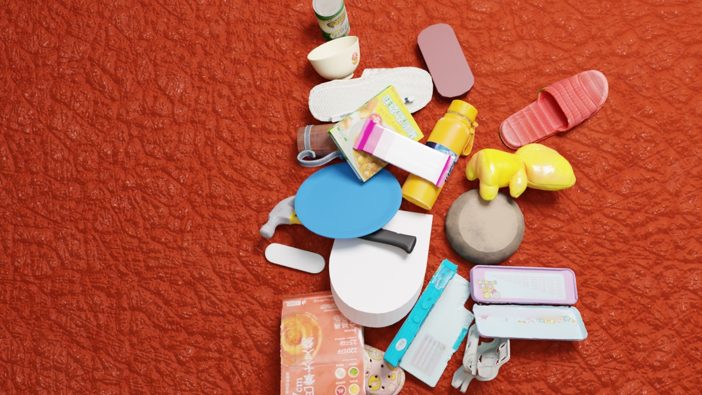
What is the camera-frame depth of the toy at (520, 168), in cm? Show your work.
Edges: (466, 176), (570, 164)
Physical size parallel to the image plane ≈ 21.1 cm
Size in pixels = sqrt((570 - 466)^2 + (176 - 164)^2) = 105 px
Focal length ≈ 500 px
Distance = focal length * physical size / size in pixels = 500 * 21.1 / 105 = 100.5 cm
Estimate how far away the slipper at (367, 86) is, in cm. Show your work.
Edges: (308, 100), (433, 85)
Physical size parallel to the image plane ≈ 27.6 cm
Size in pixels = sqrt((433 - 308)^2 + (100 - 85)^2) = 126 px
Distance = focal length * physical size / size in pixels = 500 * 27.6 / 126 = 109.5 cm
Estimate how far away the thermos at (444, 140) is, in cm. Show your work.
Edges: (471, 104), (416, 205)
Physical size parallel to the image plane ≈ 24.4 cm
Size in pixels = sqrt((471 - 416)^2 + (205 - 104)^2) = 115 px
Distance = focal length * physical size / size in pixels = 500 * 24.4 / 115 = 106.1 cm
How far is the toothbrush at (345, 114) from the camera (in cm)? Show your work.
Edges: (330, 118), (413, 98)
Physical size parallel to the image plane ≈ 18.4 cm
Size in pixels = sqrt((413 - 330)^2 + (118 - 98)^2) = 85 px
Distance = focal length * physical size / size in pixels = 500 * 18.4 / 85 = 108.2 cm
